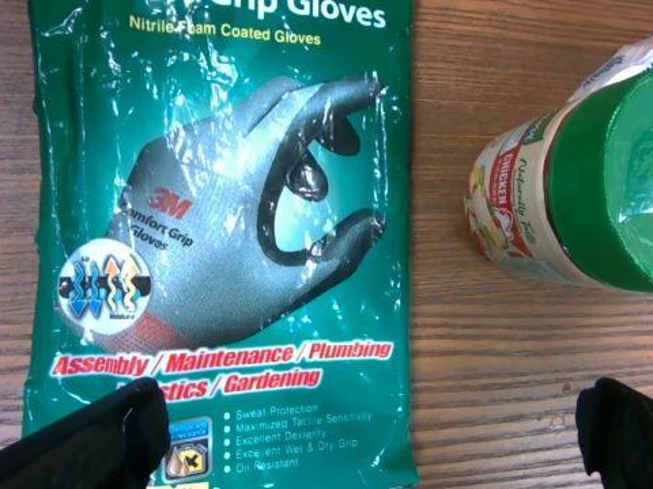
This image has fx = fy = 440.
Input: Looking from the camera, where would a wedge on the green-lidded jar stop it from drifting sideways into the green glove pack, left or right?
Output: Left
Input: Counting everything to the gripper's right as seen by the camera, is the green-lidded jar one of the things counted?
Output: Yes
Input: Would the centre of the photo get closer to the green glove pack if the green glove pack were nudged slightly rightward?
Output: Yes
